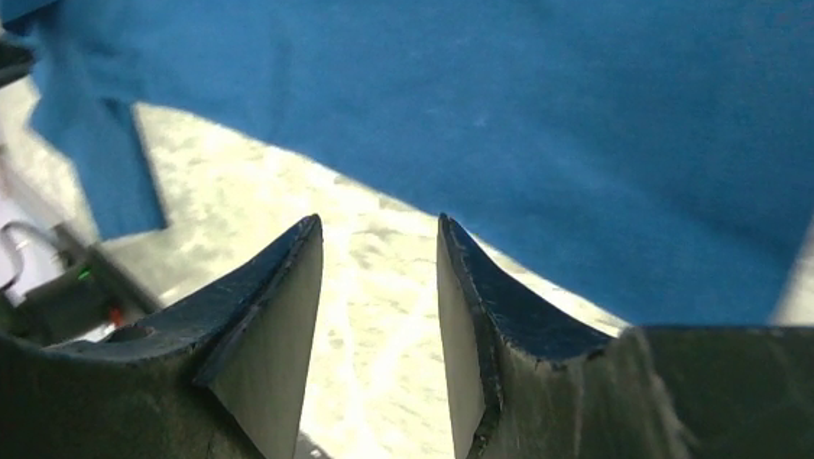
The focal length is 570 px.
Should the hand be moved left or right to match up with the navy cloth located at (531, 34)?

right

From the fingertips, how far forward (along the gripper axis) is the navy cloth located at (531, 34)? Answer in inches. Just the number.

2.2

